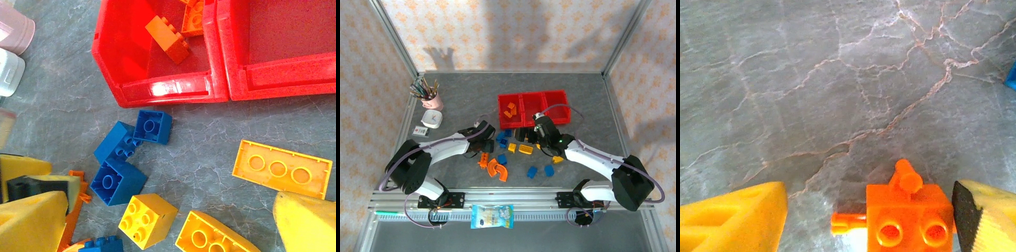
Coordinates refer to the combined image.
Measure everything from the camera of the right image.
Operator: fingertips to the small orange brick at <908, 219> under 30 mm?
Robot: yes
